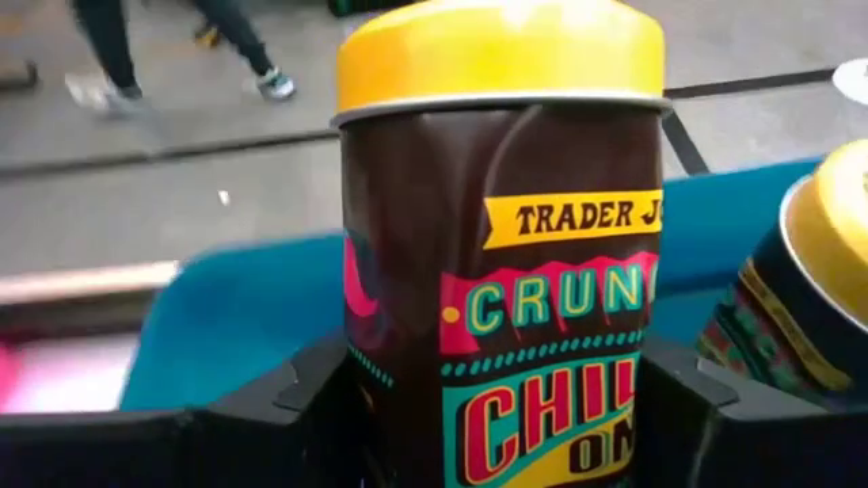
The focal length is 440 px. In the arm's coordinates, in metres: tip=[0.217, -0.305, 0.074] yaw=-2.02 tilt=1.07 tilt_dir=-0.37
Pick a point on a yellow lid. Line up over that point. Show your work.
Yellow lid: pixel (502, 54)
Spot straight below the gripper: (487, 319)
Gap right in the image ≈ 0.007 m
Gap up in the image ≈ -0.001 m
Image right, in the arm's axes = (cos(yaw), sin(yaw)) = (cos(-2.02), sin(-2.02)) = (-0.434, -0.901)
Image up, in the arm's axes = (-sin(yaw), cos(yaw)) = (0.901, -0.434)
Move = gap right * image right + gap up * image up = 0.007 * (-0.434, -0.901) + (-0.001) * (0.901, -0.434) = (-0.004, -0.006) m
Target = tip + move = (0.217, -0.305) + (-0.004, -0.006) = (0.213, -0.311) m
Distance to move = sqrt((-0.004)^2 + (-0.006)^2) = 0.007 m
Lined up before moving (within 0.02 m)? 0.007 < 0.02, so yes
